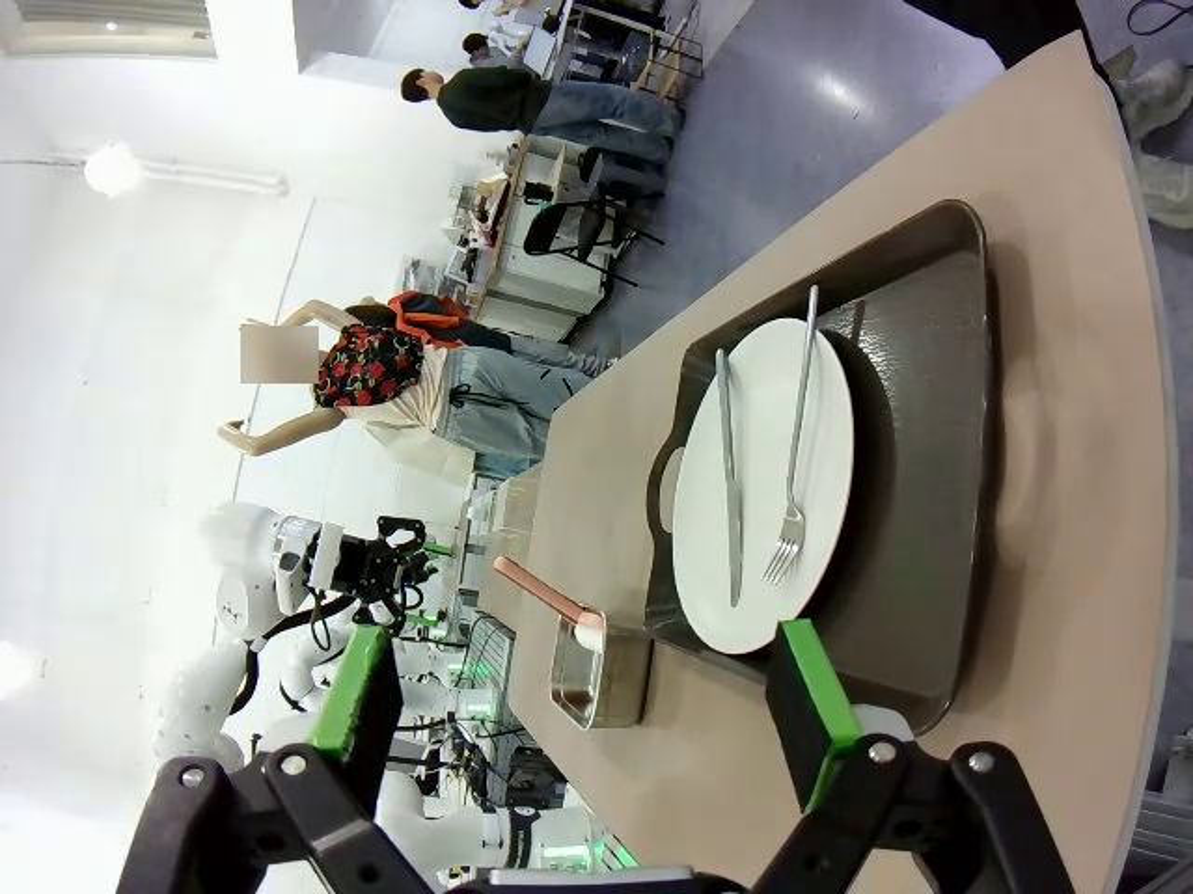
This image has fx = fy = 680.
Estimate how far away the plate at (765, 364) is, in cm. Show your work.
Actual size ≈ 25.3 cm
Edge pixels: (733, 652), (794, 318)
Apparent size = √((794 - 733)² + (652 - 318)²) = 340 px
Distance = focal length · actual size / apparent size = 680 · 25.3 / 340 = 50.6 cm
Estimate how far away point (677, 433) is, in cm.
65.5
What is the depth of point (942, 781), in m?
0.098
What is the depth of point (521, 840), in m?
1.008
